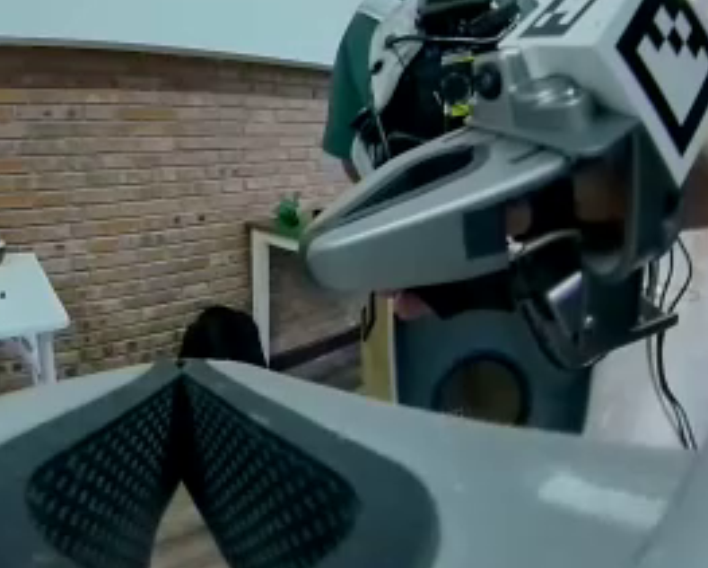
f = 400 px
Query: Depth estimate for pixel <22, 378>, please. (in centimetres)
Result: 114.8 cm
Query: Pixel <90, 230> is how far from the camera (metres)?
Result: 1.195 m
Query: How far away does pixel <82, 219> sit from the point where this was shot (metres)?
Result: 1.163 m
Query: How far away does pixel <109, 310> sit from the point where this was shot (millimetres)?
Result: 1321 mm
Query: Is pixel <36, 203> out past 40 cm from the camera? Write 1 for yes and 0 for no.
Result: 1
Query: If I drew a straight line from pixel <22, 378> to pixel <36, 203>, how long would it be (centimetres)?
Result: 64.6 cm
